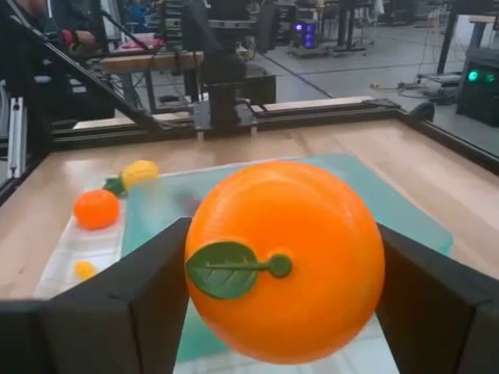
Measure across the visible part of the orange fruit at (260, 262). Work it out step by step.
Physical size: about 4.4 cm
Opposite edges: (185, 262), (383, 262)
Size in pixels = 383 - 185 = 198 px
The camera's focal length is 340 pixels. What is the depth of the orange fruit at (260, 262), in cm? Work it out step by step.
Distance from the camera = focal length * physical size / size in pixels = 340 * 4.4 / 198 = 7.6 cm
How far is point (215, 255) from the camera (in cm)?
7.0
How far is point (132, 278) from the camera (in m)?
0.068
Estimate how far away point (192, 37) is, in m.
0.443
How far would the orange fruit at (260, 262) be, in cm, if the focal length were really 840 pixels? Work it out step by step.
Distance from the camera = focal length * physical size / size in pixels = 840 * 4.4 / 198 = 18.7 cm
